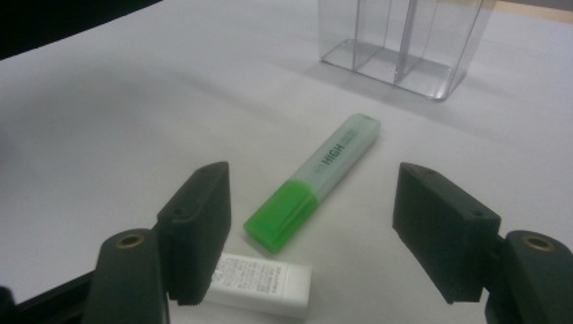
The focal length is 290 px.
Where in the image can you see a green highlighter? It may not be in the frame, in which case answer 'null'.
x=315, y=181
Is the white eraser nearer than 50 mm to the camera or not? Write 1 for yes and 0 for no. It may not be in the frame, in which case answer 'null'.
0
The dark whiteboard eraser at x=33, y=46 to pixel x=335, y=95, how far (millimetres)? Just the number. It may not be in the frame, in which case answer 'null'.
null
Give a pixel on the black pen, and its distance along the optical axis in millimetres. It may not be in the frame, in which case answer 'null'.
null
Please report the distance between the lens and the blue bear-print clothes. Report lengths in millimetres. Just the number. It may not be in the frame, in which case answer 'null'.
null
